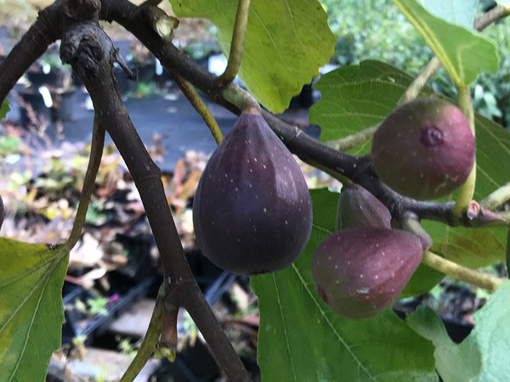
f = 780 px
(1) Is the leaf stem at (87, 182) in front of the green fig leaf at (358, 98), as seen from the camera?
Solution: yes
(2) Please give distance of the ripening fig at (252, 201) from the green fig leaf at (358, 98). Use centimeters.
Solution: The real-world distance between the ripening fig at (252, 201) and the green fig leaf at (358, 98) is approximately 14.8 centimeters.
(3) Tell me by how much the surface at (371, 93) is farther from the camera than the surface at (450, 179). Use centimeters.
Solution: With the surface at (450, 179) set to zero depth, the surface at (371, 93) sits at 14.3 centimeters.
